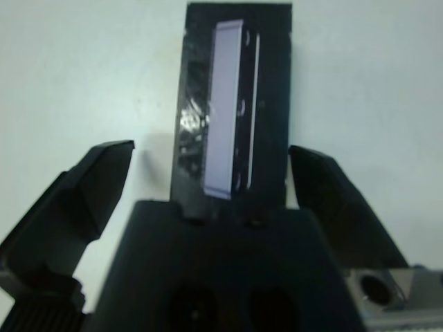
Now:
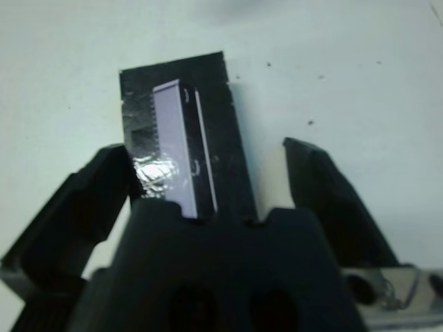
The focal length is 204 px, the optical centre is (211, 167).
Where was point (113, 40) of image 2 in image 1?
out of view
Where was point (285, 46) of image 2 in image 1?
out of view
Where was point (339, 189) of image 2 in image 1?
on the gripper
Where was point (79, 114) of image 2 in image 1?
out of view
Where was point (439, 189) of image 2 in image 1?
out of view
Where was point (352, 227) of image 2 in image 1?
on the gripper
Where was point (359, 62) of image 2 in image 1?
out of view
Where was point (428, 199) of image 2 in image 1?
out of view
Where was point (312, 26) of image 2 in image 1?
out of view
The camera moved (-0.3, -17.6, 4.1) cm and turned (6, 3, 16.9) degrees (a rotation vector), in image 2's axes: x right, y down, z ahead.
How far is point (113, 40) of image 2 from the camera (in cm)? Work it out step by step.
Match in image 1: out of view, so can't triangulate
Depth by eye ≈ 12.8 cm
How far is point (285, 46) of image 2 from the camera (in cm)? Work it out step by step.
Match in image 1: out of view, so can't triangulate
Depth by eye ≈ 11.9 cm
